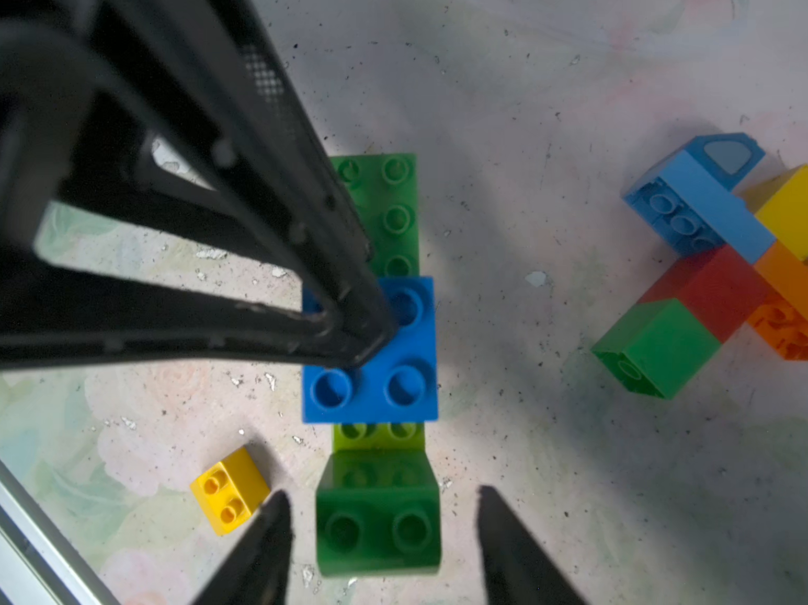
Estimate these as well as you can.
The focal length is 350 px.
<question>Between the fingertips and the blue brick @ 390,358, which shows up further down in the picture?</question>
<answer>the fingertips</answer>
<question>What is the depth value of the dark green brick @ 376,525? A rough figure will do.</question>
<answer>0.08 m</answer>
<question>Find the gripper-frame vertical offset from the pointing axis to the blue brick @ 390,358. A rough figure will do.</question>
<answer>up: 0.04 m</answer>
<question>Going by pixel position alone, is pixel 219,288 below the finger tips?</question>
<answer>no</answer>
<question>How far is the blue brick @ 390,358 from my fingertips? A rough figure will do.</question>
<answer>0.04 m</answer>
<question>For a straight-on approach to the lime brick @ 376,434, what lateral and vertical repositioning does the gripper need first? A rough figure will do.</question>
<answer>left: 0.00 m, then up: 0.01 m</answer>
